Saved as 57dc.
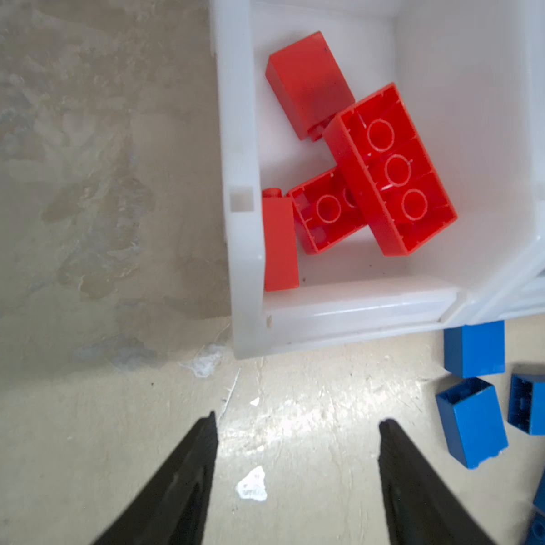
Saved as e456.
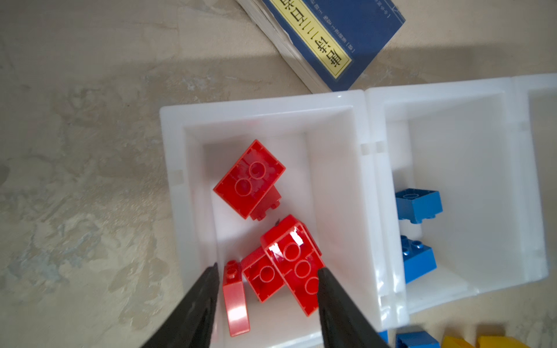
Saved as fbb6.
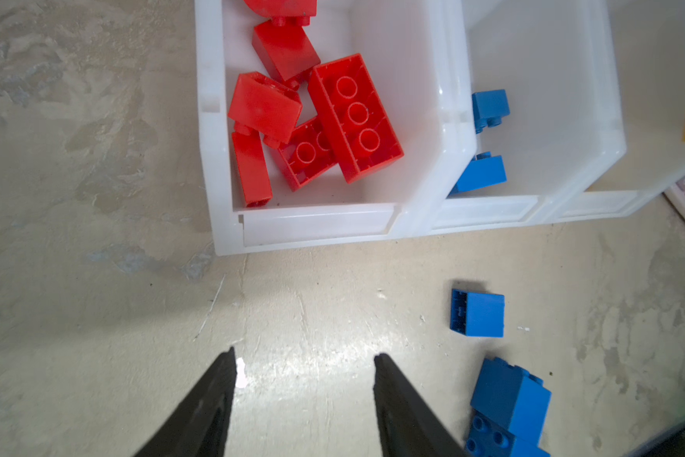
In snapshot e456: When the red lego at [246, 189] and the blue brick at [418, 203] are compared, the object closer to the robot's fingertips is the red lego.
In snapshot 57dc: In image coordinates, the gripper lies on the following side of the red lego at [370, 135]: left.
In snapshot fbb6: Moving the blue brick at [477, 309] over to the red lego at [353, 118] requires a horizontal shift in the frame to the left.
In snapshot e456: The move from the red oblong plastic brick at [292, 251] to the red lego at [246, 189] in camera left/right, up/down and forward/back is 0.034 meters to the left, 0.044 meters up and 0.001 meters back.
